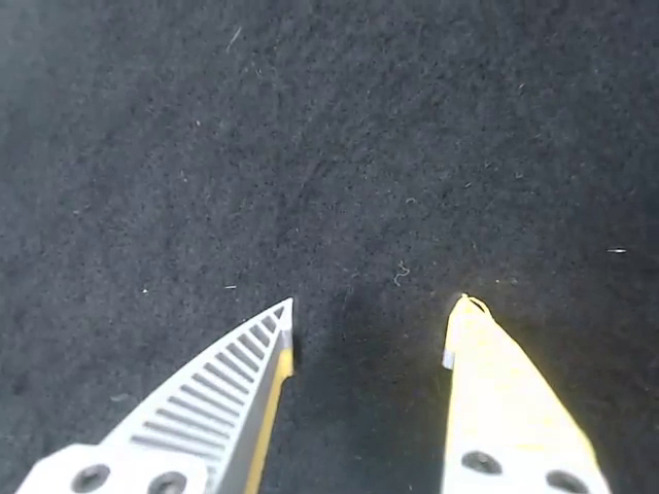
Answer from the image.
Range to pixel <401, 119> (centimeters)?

15.1 cm

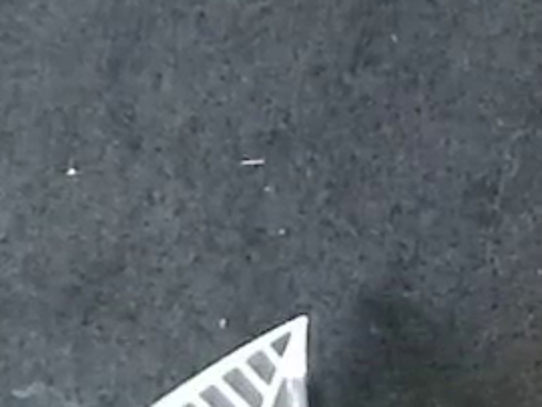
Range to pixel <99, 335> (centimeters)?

14.9 cm

